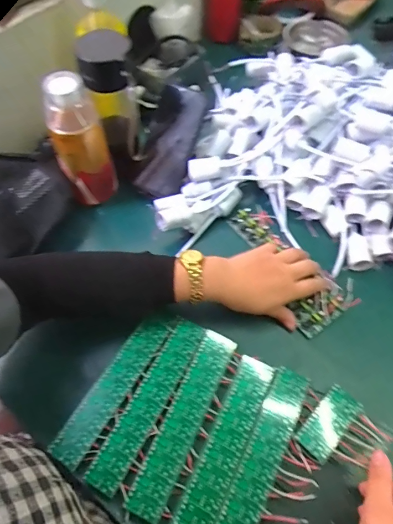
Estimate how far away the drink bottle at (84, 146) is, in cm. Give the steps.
Edge pixels: (55, 71), (100, 203)
Physical size: about 19.2 cm
Size in the image = sqrt((100 - 55)^2 + (203 - 71)^2) = 139 px
Focal length: about 390 px
Depth = focal length * physical size / size in the image = 390 * 19.2 / 139 = 53.9 cm
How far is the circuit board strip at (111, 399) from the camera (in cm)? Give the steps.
Edge pixels: (160, 317), (60, 461)
Physical size: about 20.2 cm
Size in the image = sqrt((160 - 60)^2 + (461 - 317)^2) = 175 px
Depth = focal length * physical size / size in the image = 390 * 20.2 / 175 = 45.0 cm
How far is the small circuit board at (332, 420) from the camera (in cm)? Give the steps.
Edge pixels: (349, 395), (308, 452)
Physical size: about 7.8 cm
Size in the image = sqrt((349 - 308)^2 + (452 - 395)^2) = 70 px
Depth = focal length * physical size / size in the image = 390 * 7.8 / 70 = 43.5 cm
